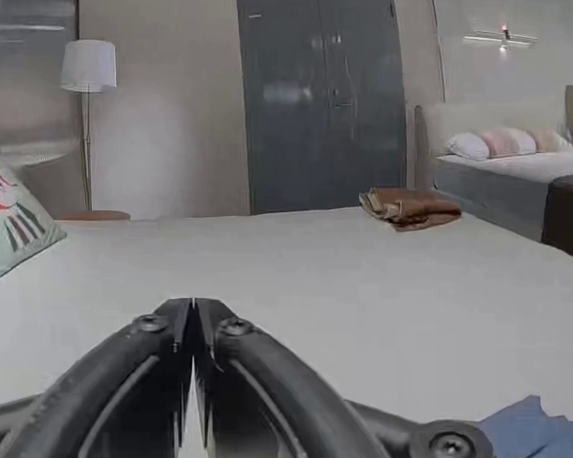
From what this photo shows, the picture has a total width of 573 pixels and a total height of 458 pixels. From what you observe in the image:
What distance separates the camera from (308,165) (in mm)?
2986

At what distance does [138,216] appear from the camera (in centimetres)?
279.3

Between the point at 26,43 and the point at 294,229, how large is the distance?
6.429 ft

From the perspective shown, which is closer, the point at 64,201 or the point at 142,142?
the point at 64,201

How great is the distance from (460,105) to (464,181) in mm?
871

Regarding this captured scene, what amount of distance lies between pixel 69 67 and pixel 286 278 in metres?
1.906

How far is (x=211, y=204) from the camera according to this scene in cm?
290.0

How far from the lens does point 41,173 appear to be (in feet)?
5.996

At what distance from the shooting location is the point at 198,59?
8.347 feet

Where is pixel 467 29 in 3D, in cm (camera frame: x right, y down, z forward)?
(192.5, -181.4, 289.7)

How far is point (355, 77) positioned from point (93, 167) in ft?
7.838

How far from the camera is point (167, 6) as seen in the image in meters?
2.364

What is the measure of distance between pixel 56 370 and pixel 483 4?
165.97 inches

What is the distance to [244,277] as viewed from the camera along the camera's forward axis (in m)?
0.817

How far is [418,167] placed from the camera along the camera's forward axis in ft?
10.323

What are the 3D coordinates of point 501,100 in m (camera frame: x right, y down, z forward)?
(2.325, -1.173, 3.166)

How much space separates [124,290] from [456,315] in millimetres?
679

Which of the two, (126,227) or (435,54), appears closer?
(126,227)

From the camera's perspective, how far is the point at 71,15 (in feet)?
6.913

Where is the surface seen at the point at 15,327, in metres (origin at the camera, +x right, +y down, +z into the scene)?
(-0.488, 0.217, 0.520)

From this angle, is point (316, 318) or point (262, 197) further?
point (262, 197)

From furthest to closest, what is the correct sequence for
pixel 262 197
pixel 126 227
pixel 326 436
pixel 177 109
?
pixel 262 197
pixel 177 109
pixel 126 227
pixel 326 436

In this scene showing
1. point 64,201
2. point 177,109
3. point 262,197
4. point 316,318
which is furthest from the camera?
point 262,197
